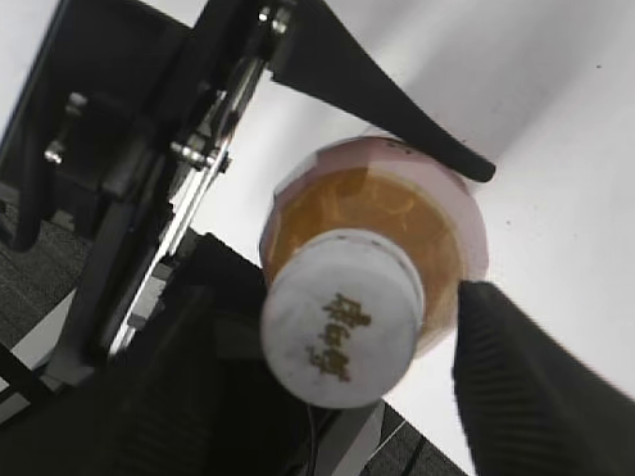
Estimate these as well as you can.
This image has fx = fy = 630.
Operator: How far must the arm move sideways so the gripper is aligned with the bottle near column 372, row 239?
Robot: right: 0.7 cm
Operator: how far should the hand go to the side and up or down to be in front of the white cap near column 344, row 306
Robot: right: 0.1 cm, up: 0.9 cm
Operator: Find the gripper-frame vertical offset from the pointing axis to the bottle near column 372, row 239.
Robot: up: 1.4 cm
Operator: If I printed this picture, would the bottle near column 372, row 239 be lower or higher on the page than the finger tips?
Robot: higher
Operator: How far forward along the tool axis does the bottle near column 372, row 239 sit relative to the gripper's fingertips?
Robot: 1.2 cm
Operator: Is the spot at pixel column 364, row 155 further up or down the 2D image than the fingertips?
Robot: up
